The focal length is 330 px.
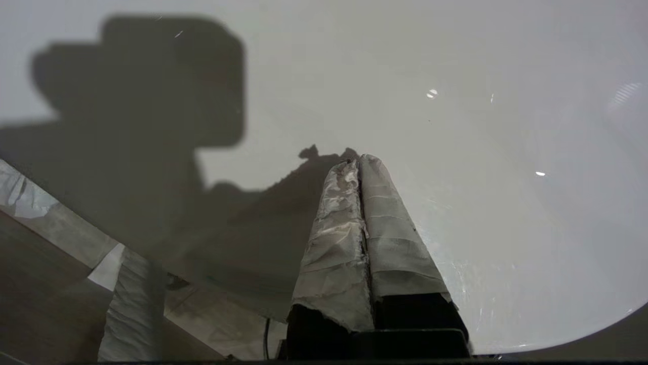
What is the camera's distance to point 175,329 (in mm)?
814

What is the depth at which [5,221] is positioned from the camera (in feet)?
1.927

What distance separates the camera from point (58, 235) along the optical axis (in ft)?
2.096

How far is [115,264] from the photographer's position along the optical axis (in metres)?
0.683

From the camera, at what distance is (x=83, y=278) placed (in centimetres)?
67.1

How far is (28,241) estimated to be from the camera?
61.5cm
